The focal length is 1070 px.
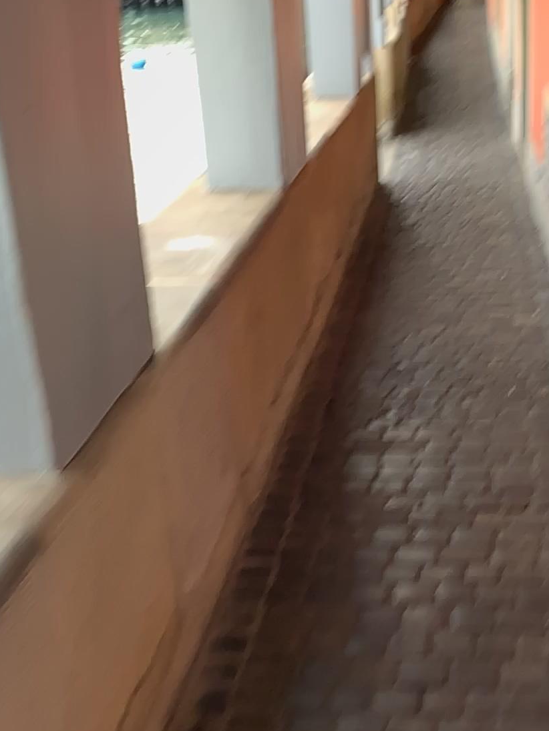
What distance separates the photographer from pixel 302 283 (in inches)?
151

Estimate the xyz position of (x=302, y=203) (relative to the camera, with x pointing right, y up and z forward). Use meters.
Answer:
(0.11, 0.63, 4.14)

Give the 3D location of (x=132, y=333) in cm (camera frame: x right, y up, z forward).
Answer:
(-27, 6, 205)

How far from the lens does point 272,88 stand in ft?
11.7

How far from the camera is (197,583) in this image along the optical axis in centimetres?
241

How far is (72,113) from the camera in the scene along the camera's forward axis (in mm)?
1813

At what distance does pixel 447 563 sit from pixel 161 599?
33.2 inches

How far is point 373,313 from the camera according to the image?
176 inches

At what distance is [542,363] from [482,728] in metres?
1.93

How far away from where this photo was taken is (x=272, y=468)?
3207mm

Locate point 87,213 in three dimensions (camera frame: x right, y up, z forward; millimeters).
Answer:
(-329, 267, 1883)

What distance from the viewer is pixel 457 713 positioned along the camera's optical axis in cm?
217

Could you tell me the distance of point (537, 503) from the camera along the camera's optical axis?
290 centimetres

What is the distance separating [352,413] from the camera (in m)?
3.56
